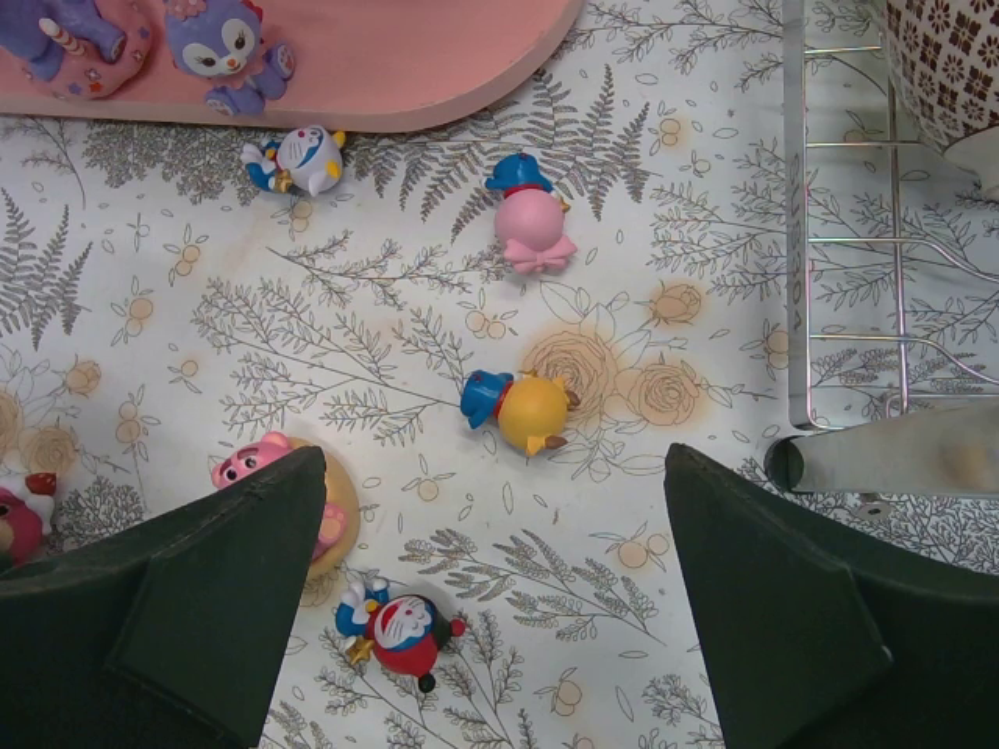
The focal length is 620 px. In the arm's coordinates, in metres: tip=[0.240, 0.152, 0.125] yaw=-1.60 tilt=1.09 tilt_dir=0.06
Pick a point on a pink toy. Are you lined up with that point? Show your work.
Pink toy: pixel (533, 214)
Spot straight below the gripper: (540, 481)
Offset right in the image ≈ 0.001 m
Offset up in the image ≈ 0.108 m
Image right, in the arm's axes = (cos(yaw), sin(yaw)) = (cos(-1.60), sin(-1.60)) = (-0.029, -1.000)
Image up, in the arm's axes = (-sin(yaw), cos(yaw)) = (1.000, -0.029)
Move = offset right * image right + offset up * image up = 0.001 * (-0.029, -1.000) + 0.108 * (1.000, -0.029) = (0.108, -0.004) m
Target = tip + move = (0.240, 0.152) + (0.108, -0.004) = (0.348, 0.148) m
Distance to move = sqrt(0.108^2 + (-0.004)^2) = 0.108 m
Lined up (within 0.02 m)? 0.108 >= 0.02, so no
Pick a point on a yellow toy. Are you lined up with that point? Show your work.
Yellow toy: pixel (533, 406)
Spot straight below the gripper: (540, 481)
Offset right in the image ≈ 0.000 m
Offset up in the image ≈ 0.028 m
Image right, in the arm's axes = (cos(yaw), sin(yaw)) = (cos(-1.60), sin(-1.60)) = (-0.029, -1.000)
Image up, in the arm's axes = (-sin(yaw), cos(yaw)) = (1.000, -0.029)
Move = offset right * image right + offset up * image up = 0.000 * (-0.029, -1.000) + 0.028 * (1.000, -0.029) = (0.028, -0.001) m
Target = tip + move = (0.240, 0.152) + (0.028, -0.001) = (0.268, 0.151) m
Distance to move = sqrt(0.028^2 + (-0.001)^2) = 0.028 m
Lined up (within 0.02 m)? 0.028 >= 0.02, so no
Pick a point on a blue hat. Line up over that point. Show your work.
Blue hat: pixel (519, 170)
Spot straight below the gripper: (540, 481)
Offset right in the image ≈ -0.006 m
Offset up in the image ≈ 0.131 m
Image right, in the arm's axes = (cos(yaw), sin(yaw)) = (cos(-1.60), sin(-1.60)) = (-0.029, -1.000)
Image up, in the arm's axes = (-sin(yaw), cos(yaw)) = (1.000, -0.029)
Move = offset right * image right + offset up * image up = -0.006 * (-0.029, -1.000) + 0.131 * (1.000, -0.029) = (0.131, 0.002) m
Target = tip + move = (0.240, 0.152) + (0.131, 0.002) = (0.371, 0.154) m
Distance to move = sqrt(0.131^2 + 0.002^2) = 0.131 m
Already lined up (within 0.02 m)? 0.131 >= 0.02, so no
